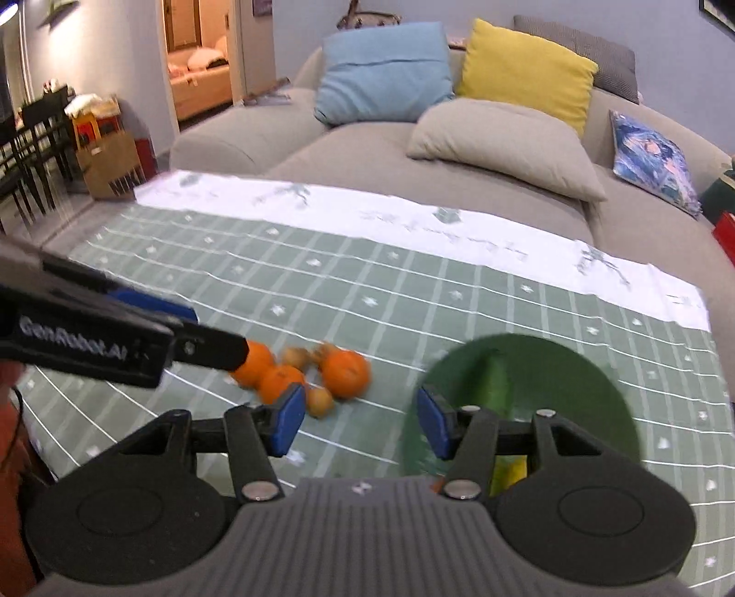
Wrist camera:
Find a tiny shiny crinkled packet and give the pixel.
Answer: not found
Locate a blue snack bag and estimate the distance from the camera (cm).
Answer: not found
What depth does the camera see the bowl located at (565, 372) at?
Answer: 25.5 centimeters
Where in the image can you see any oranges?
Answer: (346, 372)
